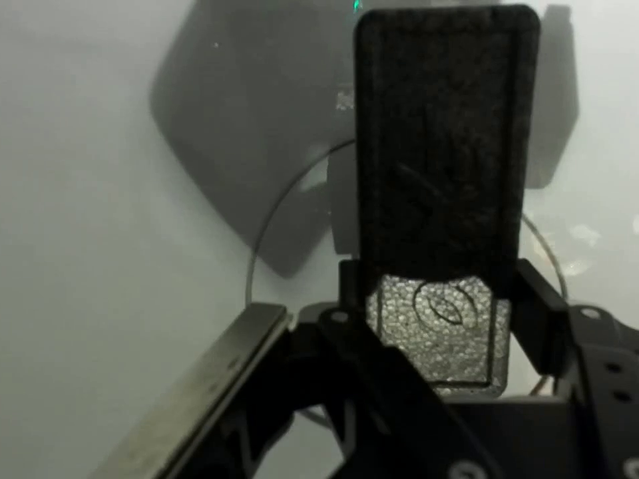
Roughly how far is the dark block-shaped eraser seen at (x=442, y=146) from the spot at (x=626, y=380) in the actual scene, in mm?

roughly 74 millimeters

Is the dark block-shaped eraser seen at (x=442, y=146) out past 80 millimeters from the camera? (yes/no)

yes

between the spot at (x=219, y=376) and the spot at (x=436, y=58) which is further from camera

Looks like the spot at (x=436, y=58).

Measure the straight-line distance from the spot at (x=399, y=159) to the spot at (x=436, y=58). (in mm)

Roughly 28 millimeters in a straight line.

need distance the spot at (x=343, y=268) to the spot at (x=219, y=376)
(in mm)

Straight line: 62 millimeters.

